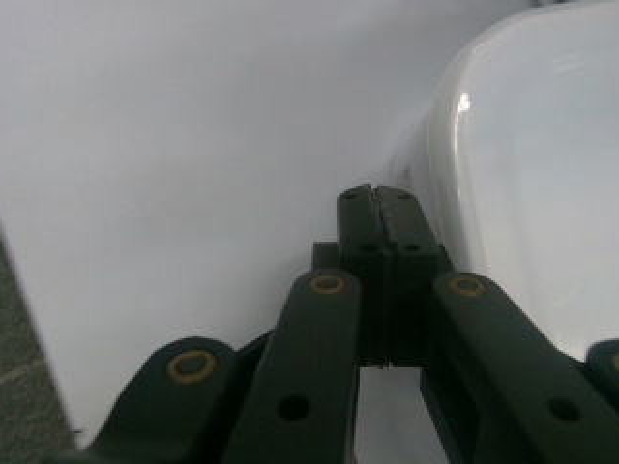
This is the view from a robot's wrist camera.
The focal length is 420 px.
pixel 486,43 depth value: 14 centimetres
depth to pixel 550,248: 15 centimetres
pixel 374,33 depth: 15 centimetres
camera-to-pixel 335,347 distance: 6 centimetres
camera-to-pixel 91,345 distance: 14 centimetres
